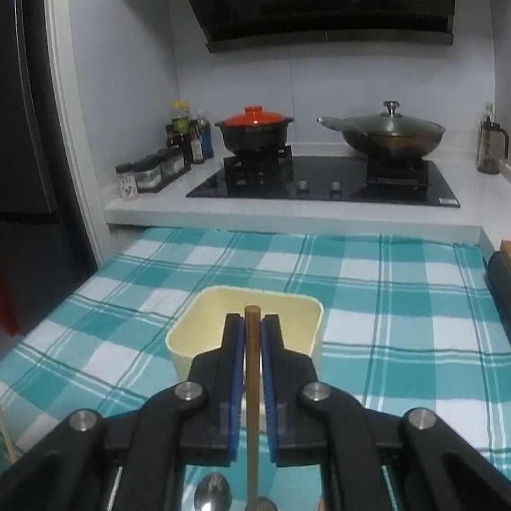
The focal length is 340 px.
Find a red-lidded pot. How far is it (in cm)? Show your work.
Location: (256, 129)
Endpoints: (221, 133), (288, 125)
Size in pixels = sqrt((288 - 221)^2 + (133 - 125)^2) = 67 px
True size: about 20.5 cm
Distance from the camera = focal length * true size / size in pixels = 340 * 20.5 / 67 = 104.0 cm
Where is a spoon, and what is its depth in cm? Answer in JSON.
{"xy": [214, 489], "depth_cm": 28.1}
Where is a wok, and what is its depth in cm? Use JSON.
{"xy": [387, 137], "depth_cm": 80.9}
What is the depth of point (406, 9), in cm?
82.2
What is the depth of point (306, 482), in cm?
29.7
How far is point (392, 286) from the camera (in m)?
0.590
